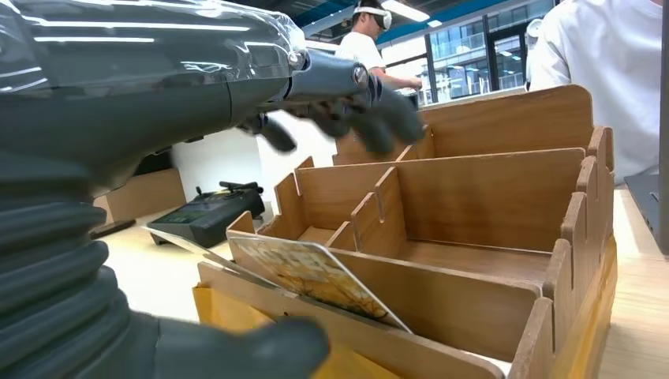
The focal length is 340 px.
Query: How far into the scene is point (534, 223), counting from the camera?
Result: Looks like 166 mm.
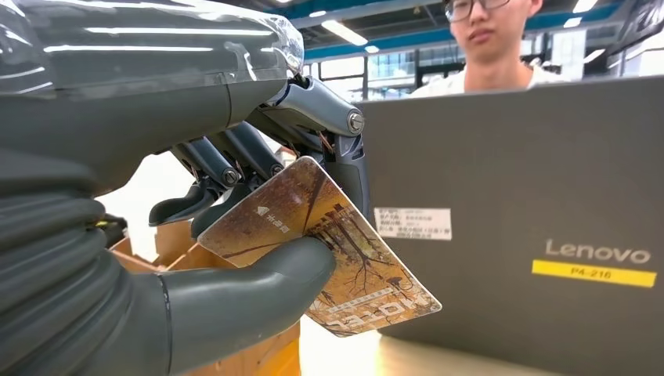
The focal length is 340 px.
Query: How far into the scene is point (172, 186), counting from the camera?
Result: Looks like 615 mm.
